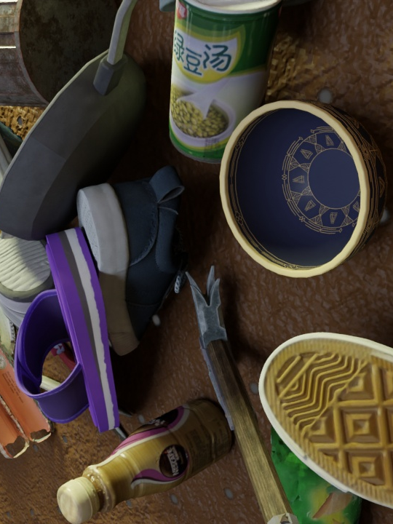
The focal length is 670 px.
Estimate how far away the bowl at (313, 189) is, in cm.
44.0
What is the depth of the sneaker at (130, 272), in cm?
58.3
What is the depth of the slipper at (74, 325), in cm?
61.2
